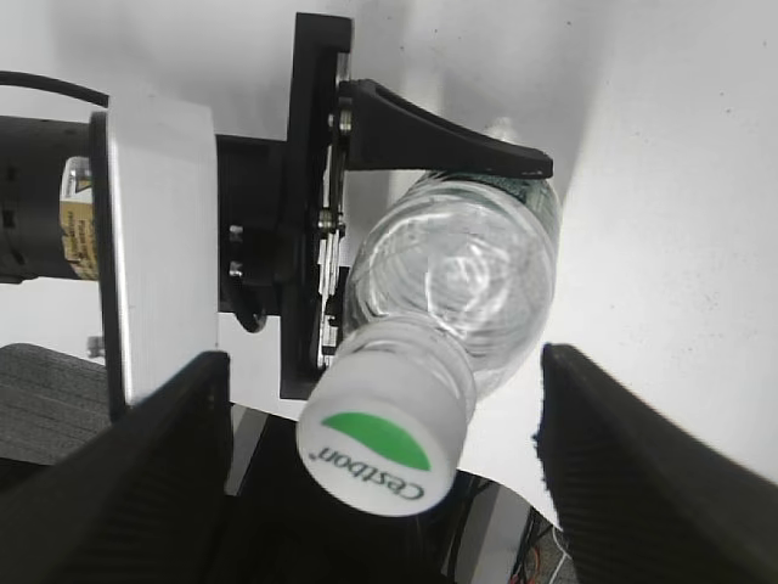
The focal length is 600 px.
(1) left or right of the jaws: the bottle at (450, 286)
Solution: right
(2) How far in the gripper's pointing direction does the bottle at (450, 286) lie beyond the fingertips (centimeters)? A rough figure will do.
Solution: about 4 cm
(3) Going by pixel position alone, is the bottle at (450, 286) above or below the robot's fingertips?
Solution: above
